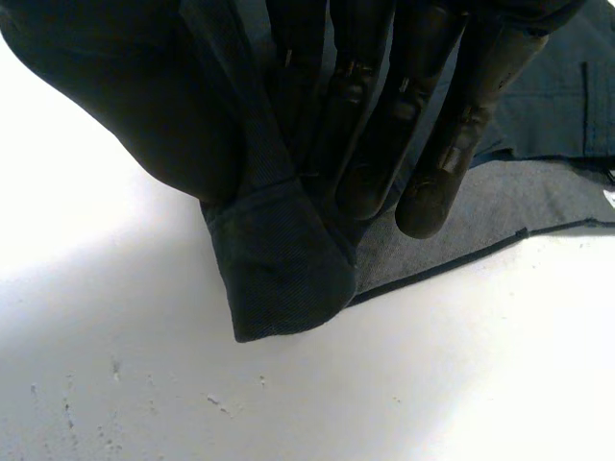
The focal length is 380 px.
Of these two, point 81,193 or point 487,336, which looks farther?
point 487,336

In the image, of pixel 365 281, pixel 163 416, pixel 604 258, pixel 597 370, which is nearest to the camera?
pixel 163 416

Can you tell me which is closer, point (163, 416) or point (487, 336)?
point (163, 416)

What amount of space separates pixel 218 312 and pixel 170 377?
25 millimetres

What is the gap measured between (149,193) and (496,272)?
0.161m

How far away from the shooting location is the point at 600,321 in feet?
0.648

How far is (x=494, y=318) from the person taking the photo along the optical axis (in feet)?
0.565

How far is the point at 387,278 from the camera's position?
0.159 m

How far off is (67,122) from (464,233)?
0.178 m

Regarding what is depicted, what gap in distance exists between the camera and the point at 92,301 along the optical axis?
0.392ft

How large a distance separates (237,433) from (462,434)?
87mm

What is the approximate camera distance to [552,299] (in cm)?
19.1

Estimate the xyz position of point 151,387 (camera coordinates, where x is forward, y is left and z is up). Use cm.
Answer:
(11.5, 4.7, -4.9)

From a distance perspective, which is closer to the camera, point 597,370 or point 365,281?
point 365,281

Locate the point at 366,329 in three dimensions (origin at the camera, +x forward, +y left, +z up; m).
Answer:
(0.147, -0.024, -0.040)

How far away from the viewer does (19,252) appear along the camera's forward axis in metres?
0.119

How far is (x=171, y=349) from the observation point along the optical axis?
121 millimetres

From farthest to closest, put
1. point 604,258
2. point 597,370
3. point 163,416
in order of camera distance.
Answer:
1. point 604,258
2. point 597,370
3. point 163,416

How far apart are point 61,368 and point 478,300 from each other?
163 mm

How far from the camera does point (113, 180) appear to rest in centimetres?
13.8

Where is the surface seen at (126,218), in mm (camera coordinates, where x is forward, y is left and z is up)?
(134, 63, 3)

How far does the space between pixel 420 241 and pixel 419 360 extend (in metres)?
0.052

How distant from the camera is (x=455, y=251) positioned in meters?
0.178
